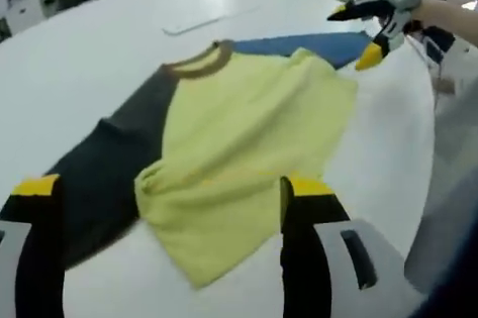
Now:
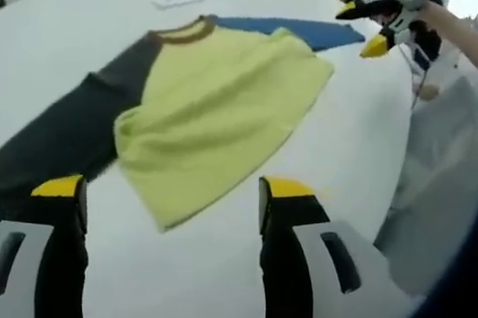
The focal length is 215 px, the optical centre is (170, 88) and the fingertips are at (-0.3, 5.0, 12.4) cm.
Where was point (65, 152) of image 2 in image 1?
[82, 213]
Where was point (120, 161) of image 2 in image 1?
[144, 221]
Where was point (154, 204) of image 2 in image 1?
[186, 263]
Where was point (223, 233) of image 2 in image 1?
[259, 285]
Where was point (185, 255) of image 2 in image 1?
[220, 310]
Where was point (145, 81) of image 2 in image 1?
[163, 125]
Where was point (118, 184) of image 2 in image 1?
[145, 245]
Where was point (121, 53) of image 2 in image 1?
[135, 92]
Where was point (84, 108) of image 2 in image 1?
[99, 161]
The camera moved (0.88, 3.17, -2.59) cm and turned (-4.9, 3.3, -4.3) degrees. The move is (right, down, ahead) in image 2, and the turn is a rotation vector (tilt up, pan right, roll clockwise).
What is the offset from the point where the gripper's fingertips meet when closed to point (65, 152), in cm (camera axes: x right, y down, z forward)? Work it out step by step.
Match in image 1: (82, 213)
Lens distortion: too large to triangulate
Depth by eye ~ 20.9 cm
Right of the camera ~ -11.6 cm
Down from the camera ~ 7.1 cm
Offset = (right, down, depth) - fingertips = (-11.6, 7.1, 20.9) - (-0.3, 5.0, 12.4) = (-11.3, 2.1, 8.5) cm
Between the fingers? no
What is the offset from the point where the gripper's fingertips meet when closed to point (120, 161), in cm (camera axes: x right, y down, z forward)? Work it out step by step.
Match in image 1: (144, 221)
Lens distortion: too large to triangulate
Depth by eye ~ 20.4 cm
Right of the camera ~ -5.0 cm
Down from the camera ~ 7.3 cm
Offset = (right, down, depth) - fingertips = (-5.0, 7.3, 20.4) - (-0.3, 5.0, 12.4) = (-4.7, 2.3, 8.0) cm
Between the fingers? no
